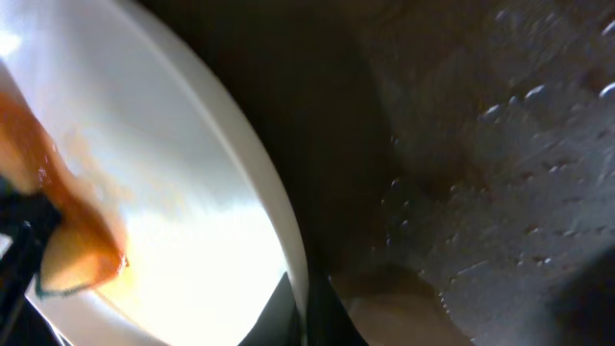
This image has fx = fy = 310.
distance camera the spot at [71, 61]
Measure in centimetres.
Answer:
About 10 centimetres from the camera.
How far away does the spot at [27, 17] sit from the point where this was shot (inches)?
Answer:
4 inches or so.
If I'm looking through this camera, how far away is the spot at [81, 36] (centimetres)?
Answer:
I'd estimate 9 centimetres.
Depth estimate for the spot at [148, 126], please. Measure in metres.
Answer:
The depth is 0.10 metres.
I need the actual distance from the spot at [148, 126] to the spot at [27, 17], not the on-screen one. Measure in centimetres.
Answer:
My estimate is 5 centimetres.
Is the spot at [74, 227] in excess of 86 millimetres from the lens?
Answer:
Yes.
